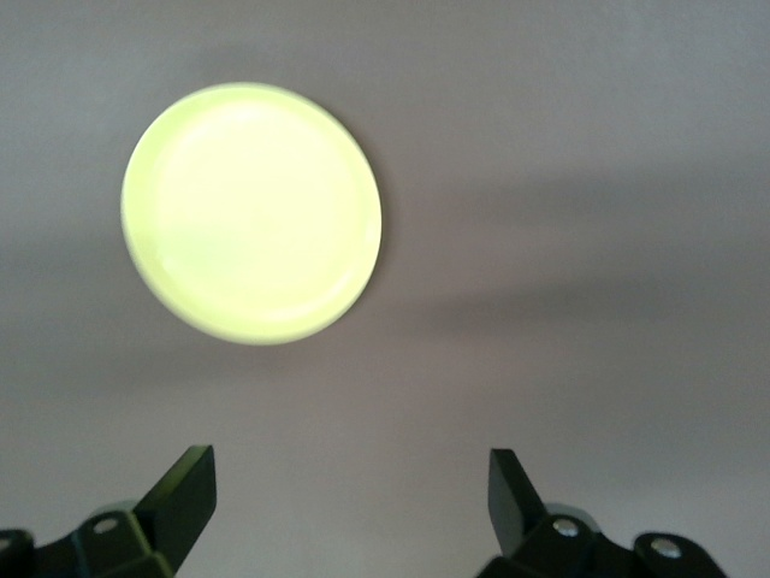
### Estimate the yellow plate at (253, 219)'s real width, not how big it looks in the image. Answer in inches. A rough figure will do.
7 in

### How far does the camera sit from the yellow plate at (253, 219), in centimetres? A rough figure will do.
35 cm

